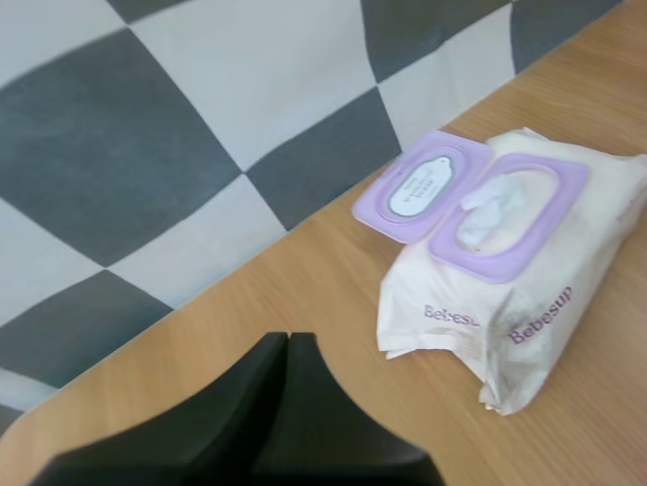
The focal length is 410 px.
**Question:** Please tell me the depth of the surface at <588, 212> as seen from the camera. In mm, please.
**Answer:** 251mm.

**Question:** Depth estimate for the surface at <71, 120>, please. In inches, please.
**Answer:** 12in.

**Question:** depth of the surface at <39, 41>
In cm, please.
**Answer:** 26cm.

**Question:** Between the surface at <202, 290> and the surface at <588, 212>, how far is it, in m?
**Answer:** 0.37m.

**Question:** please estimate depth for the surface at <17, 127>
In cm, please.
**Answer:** 29cm.

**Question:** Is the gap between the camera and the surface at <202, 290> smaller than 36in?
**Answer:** Yes.

